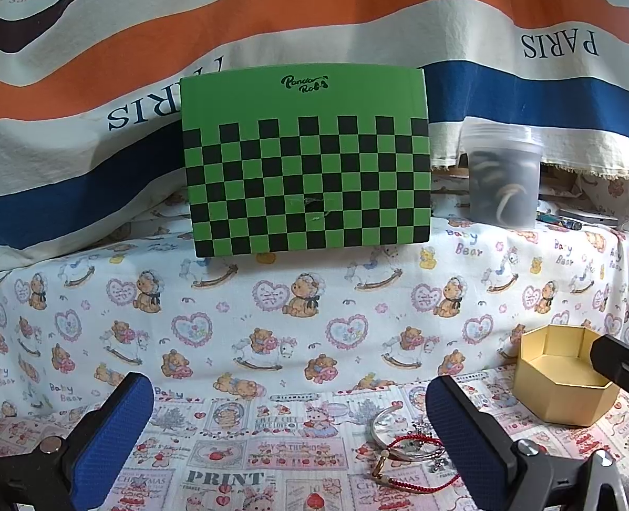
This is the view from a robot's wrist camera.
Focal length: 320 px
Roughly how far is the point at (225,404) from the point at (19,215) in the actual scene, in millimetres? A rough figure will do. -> It's about 276 mm.
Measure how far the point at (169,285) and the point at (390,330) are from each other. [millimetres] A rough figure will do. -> About 192 mm apart.
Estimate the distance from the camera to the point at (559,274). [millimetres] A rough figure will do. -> Its depth is about 272 mm.
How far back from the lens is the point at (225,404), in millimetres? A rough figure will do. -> Roughly 262 mm from the viewpoint.
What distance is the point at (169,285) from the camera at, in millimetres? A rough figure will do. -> Roughly 242 mm.
